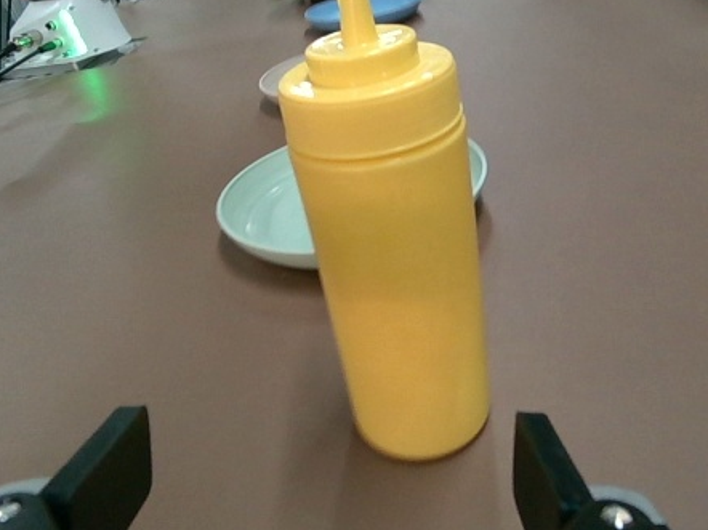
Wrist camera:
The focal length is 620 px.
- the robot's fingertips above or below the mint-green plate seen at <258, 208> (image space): Below
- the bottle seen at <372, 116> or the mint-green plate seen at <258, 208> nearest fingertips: The bottle
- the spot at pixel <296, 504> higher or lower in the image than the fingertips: Lower
